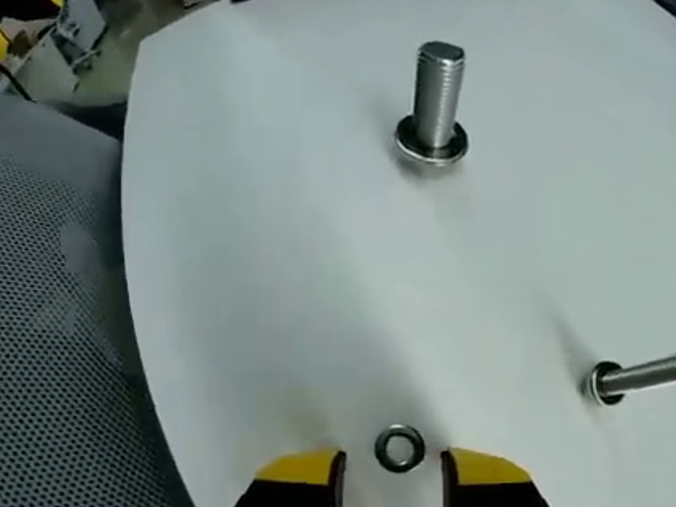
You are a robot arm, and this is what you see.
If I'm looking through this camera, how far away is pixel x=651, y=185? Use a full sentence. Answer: Pixel x=651, y=185 is at a depth of 15.3 centimetres.
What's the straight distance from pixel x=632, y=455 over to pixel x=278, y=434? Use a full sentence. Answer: The direct distance between pixel x=632, y=455 and pixel x=278, y=434 works out to 16.9 centimetres.
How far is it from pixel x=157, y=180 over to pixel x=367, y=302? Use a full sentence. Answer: The direct distance between pixel x=157, y=180 and pixel x=367, y=302 works out to 16.3 centimetres.
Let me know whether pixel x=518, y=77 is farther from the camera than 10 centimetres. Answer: yes
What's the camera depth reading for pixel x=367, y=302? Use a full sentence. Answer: The image puts pixel x=367, y=302 at a depth of 14.4 centimetres.
